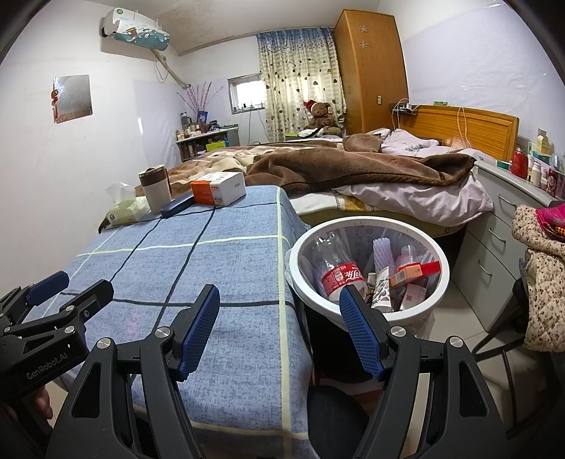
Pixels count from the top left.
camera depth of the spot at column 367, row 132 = 1.811m
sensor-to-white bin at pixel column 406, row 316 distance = 0.185m
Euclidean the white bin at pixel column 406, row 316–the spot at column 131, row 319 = 0.338m
